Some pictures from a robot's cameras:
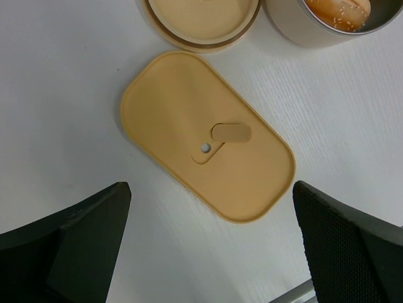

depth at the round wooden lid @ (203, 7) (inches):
10.3
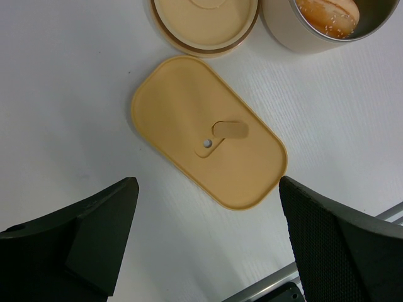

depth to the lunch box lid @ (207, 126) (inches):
10.7
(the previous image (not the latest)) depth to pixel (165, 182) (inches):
11.2
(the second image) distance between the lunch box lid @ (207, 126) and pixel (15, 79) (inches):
7.7
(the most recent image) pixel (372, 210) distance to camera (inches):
13.0
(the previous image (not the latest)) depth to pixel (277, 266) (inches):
12.5
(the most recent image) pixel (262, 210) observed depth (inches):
11.9
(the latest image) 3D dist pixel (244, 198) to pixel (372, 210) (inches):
7.3
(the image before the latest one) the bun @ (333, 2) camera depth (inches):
9.1
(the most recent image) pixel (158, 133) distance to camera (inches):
10.4
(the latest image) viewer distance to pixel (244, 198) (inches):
11.5
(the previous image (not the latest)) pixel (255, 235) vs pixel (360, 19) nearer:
pixel (360, 19)
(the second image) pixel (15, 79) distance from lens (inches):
9.3
